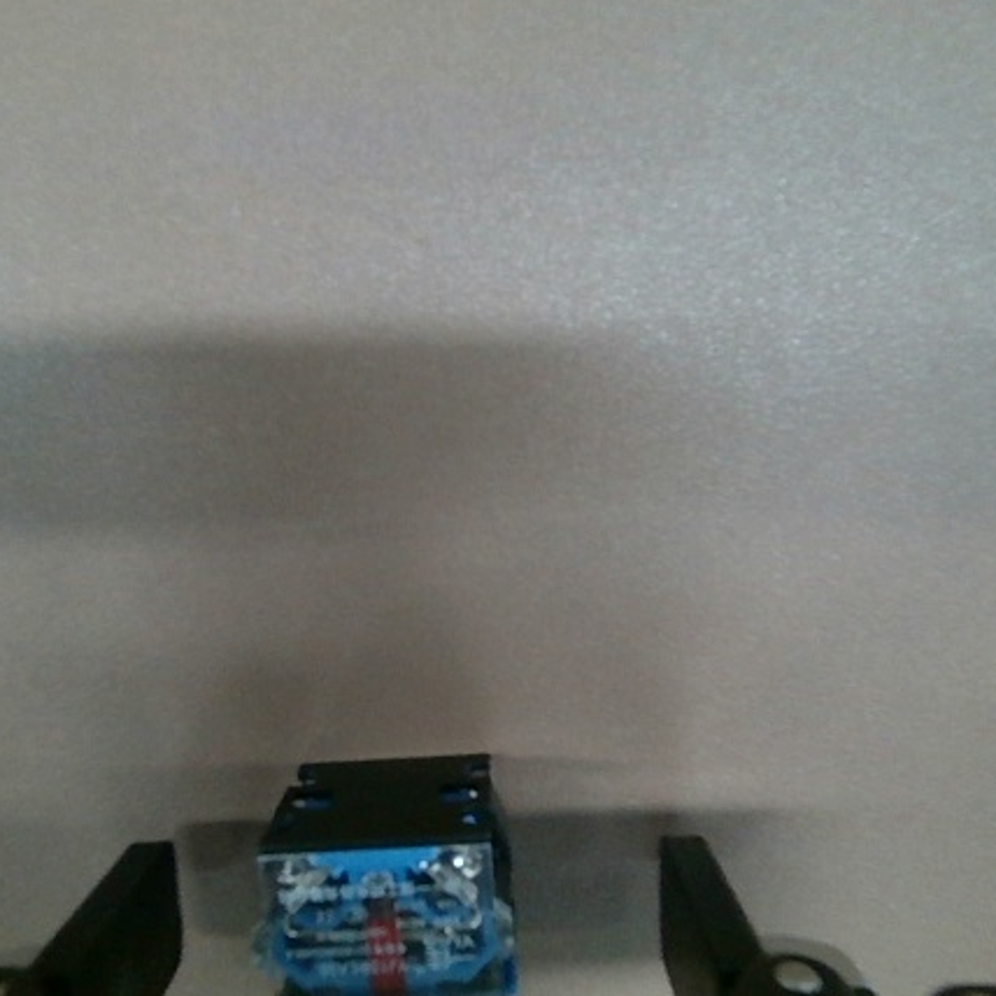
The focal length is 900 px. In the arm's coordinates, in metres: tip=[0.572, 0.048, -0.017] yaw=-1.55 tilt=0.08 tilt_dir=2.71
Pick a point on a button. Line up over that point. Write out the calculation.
Button: pixel (389, 906)
Spot straight below the gripper: (418, 862)
Gap right in the picture ≈ 0.000 m
Gap up in the picture ≈ 0.016 m (measured parallel to the ground, though from here the point appears below the landing spot)
Picture right, in the arm's axes = (cos(yaw), sin(yaw)) = (cos(-1.55), sin(-1.55)) = (0.021, -1.000)
Picture up, in the arm's axes = (-sin(yaw), cos(yaw)) = (1.000, 0.021)
Move = gap right × picture right + gap up × picture up = 0.000 × (0.021, -1.000) + 0.016 × (1.000, 0.021) = (0.016, 0.000) m
New position = tip + move = (0.572, 0.048) + (0.016, 0.000) = (0.588, 0.048) m
Distance to move = √(0.016² + 0.000²) = 0.016 m
Already lined up (within 0.02 m)? 0.016 < 0.02, so yes
